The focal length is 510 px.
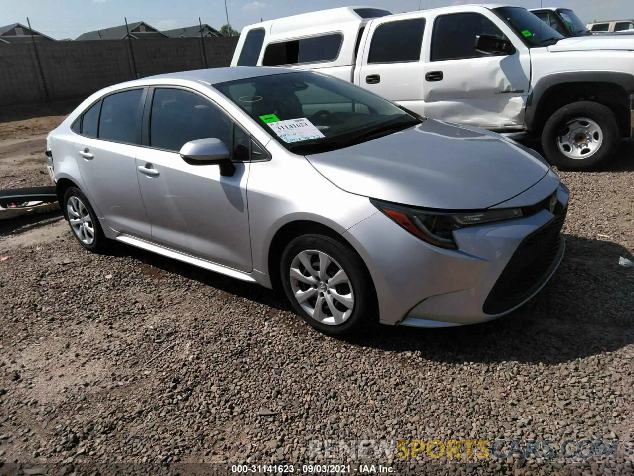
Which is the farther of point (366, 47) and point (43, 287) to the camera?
point (366, 47)

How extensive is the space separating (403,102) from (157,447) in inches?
220

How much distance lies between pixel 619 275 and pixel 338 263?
214 cm

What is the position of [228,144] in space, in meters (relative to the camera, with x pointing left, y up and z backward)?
(0.60, 0.63, -3.46)

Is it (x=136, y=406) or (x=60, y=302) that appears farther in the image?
(x=60, y=302)

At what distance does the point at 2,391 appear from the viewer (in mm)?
3080

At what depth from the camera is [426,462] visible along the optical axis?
2.28 metres

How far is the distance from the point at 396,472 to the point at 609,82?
5.15 meters

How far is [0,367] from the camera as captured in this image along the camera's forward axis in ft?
10.9

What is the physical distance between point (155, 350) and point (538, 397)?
2290 millimetres

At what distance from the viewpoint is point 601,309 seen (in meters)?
3.24

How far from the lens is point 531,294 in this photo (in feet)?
9.84

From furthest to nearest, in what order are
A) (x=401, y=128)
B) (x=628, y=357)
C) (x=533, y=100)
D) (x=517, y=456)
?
(x=533, y=100) > (x=401, y=128) > (x=628, y=357) > (x=517, y=456)

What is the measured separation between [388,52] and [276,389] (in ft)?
17.7

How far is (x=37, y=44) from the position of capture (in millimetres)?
18344

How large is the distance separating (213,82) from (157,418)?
235 centimetres

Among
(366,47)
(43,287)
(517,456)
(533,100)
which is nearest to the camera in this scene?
(517,456)

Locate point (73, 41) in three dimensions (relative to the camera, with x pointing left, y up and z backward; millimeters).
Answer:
(9163, 7364, -19250)

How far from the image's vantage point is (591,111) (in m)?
5.79

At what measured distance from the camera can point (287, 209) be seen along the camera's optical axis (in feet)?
10.0

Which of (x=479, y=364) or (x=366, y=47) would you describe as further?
(x=366, y=47)

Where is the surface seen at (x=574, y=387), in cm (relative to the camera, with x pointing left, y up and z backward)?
(-131, -76, -261)

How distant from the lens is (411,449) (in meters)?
2.36
